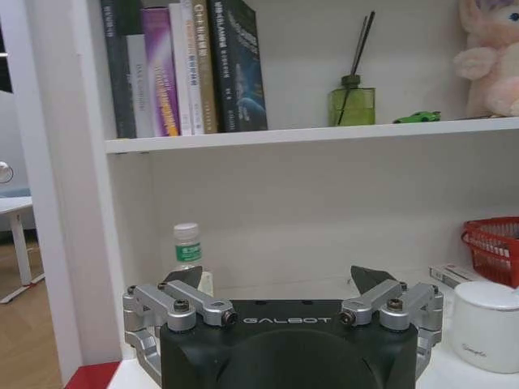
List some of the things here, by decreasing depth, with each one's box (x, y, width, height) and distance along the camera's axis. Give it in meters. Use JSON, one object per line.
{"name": "white table", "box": [0, 197, 45, 107], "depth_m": 2.634}
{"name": "book", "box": [429, 263, 58, 26], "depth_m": 0.695}
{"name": "green glass diffuser bottle", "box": [328, 75, 47, 51], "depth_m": 0.678}
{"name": "red plastic basket", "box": [462, 217, 57, 71], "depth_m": 0.666}
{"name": "pink plush toy", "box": [454, 0, 65, 118], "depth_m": 0.624}
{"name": "green toy car", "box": [393, 111, 48, 12], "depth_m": 0.554}
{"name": "book", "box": [210, 0, 58, 132], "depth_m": 0.540}
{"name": "book", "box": [127, 34, 27, 104], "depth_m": 0.509}
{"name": "book", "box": [180, 0, 24, 135], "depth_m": 0.502}
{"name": "book", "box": [141, 7, 38, 129], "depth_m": 0.497}
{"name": "book", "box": [169, 3, 24, 132], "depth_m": 0.496}
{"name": "book", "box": [101, 0, 35, 138], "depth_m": 0.476}
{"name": "book", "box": [192, 0, 26, 134], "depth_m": 0.476}
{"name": "white table", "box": [109, 269, 410, 120], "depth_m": 0.441}
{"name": "white ceramic mug", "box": [450, 281, 69, 93], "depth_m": 0.429}

